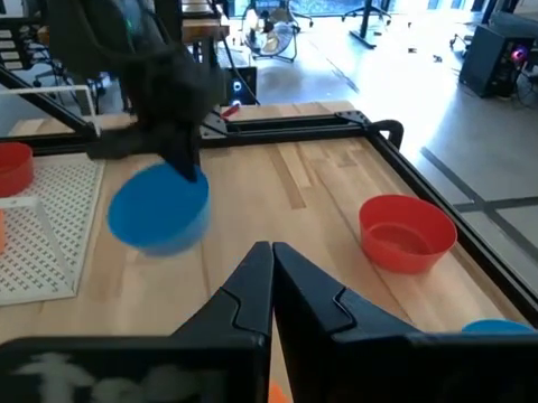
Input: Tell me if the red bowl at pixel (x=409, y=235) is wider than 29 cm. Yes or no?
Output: no
